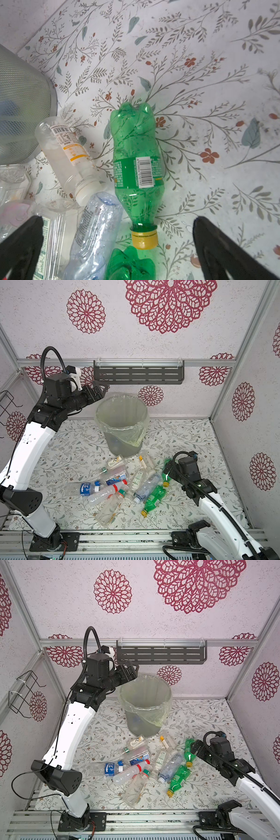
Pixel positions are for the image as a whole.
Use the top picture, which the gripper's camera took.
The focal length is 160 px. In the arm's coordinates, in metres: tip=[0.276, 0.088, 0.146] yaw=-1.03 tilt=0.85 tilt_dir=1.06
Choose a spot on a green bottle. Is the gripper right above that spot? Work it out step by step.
Green bottle: pixel (136, 150)
Where the gripper would land: (160, 202)
Error right in the picture: about -0.017 m
Error up in the picture: about 0.055 m
Picture right, in the arm's axes = (cos(yaw), sin(yaw)) = (cos(-1.03), sin(-1.03)) = (0.515, -0.857)
Picture up, in the arm's axes = (-sin(yaw), cos(yaw)) = (0.857, 0.515)
Move = error right * picture right + error up * picture up = -0.017 * (0.515, -0.857) + 0.055 * (0.857, 0.515) = (0.038, 0.043) m
Target = tip + move = (0.276, 0.088) + (0.038, 0.043) = (0.314, 0.131) m
Distance to move = sqrt(0.038^2 + 0.043^2) = 0.057 m
Lined up (within 0.02 m)? 0.057 >= 0.02, so no
